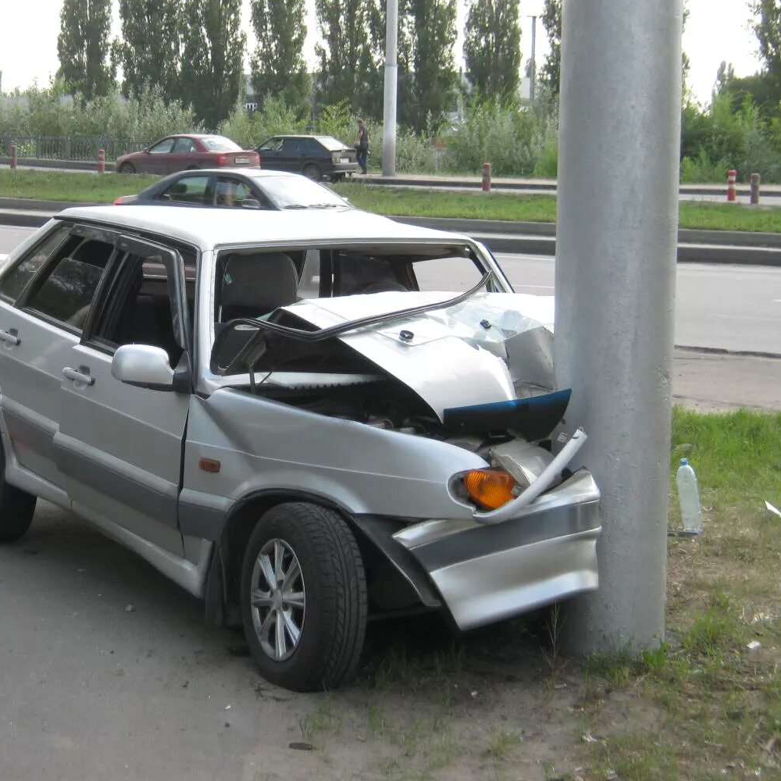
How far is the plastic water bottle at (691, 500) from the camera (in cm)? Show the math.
Edge pixels: (684, 457), (693, 535)
Real span: about 34.9 cm
Span in the image = sqrt((693 - 684)^2 + (535 - 457)^2) = 79 px
Focal length: about 1390 px
Depth = focal length * real span / span in the image = 1390 * 34.9 / 79 = 614.1 cm
